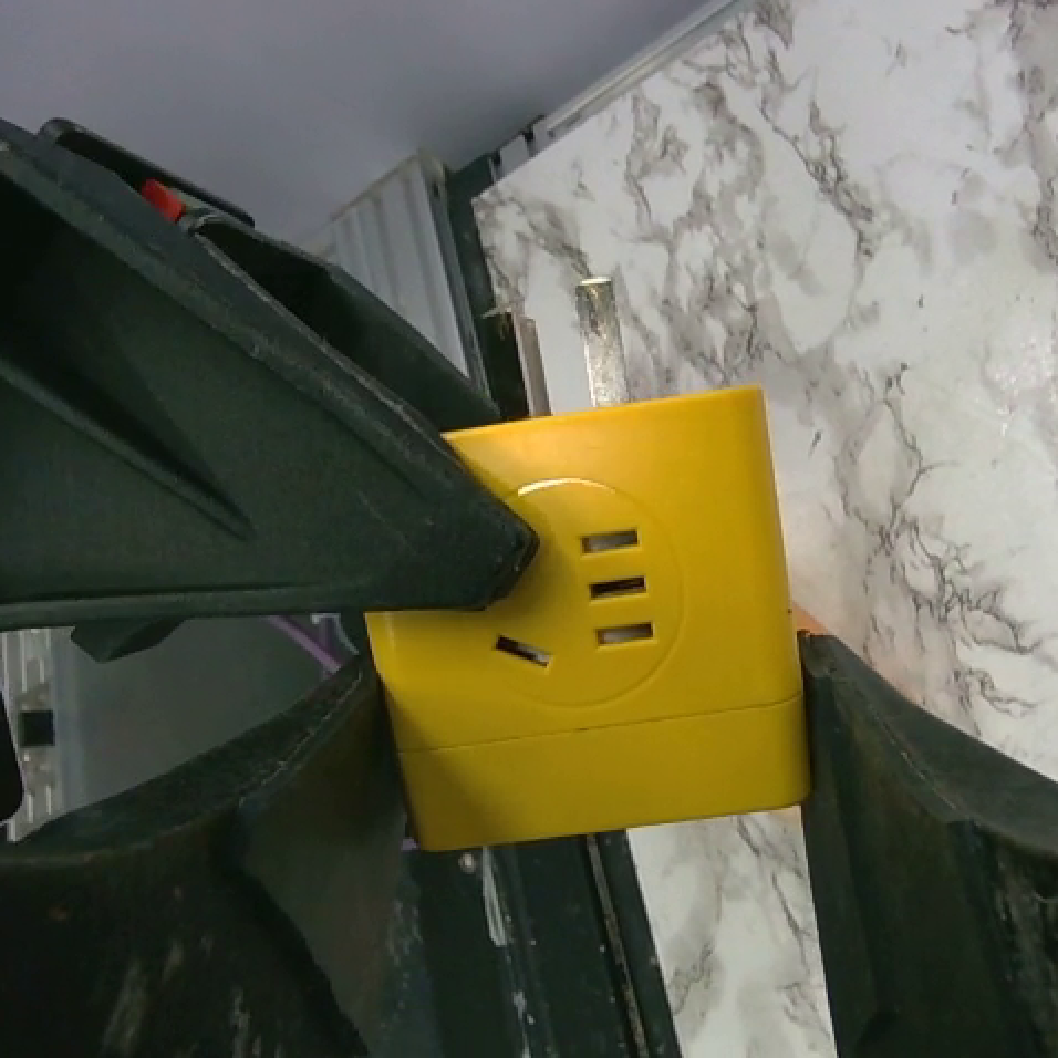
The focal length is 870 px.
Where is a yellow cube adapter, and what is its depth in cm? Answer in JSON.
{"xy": [629, 691], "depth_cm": 11.9}
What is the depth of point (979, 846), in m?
0.067
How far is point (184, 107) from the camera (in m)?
0.536
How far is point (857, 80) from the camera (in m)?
0.461
